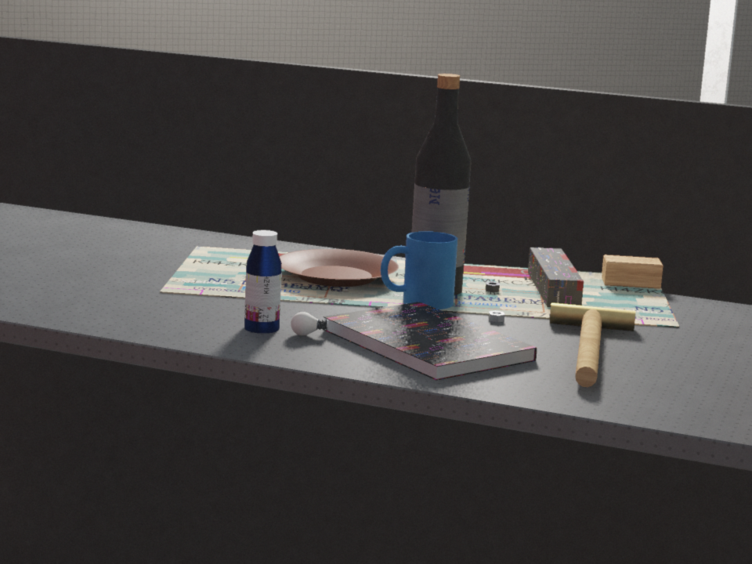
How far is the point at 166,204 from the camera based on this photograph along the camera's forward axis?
9.144ft

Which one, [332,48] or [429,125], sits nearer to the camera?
[429,125]

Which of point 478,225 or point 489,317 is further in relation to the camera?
point 478,225

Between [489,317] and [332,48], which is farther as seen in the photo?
[332,48]

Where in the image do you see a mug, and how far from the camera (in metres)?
[425, 269], 1.965 metres

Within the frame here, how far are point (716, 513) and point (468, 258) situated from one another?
614 millimetres

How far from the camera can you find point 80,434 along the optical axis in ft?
9.75

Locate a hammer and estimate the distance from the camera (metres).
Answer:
(591, 333), 1.825 metres

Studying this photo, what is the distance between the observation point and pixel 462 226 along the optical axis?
203.9cm

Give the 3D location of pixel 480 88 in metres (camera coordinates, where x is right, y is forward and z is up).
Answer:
(0.178, 2.525, 0.331)

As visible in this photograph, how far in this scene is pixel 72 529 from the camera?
3.03m

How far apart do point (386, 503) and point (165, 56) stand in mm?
923

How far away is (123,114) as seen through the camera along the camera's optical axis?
2777mm

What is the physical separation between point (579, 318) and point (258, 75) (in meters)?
0.97

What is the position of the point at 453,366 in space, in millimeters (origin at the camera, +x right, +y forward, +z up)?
(90, 1710, -98)

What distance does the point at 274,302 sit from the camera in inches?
72.32

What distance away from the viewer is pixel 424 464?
2719mm

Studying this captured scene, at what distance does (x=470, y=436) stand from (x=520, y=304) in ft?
2.27

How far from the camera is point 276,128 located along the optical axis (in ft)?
8.77
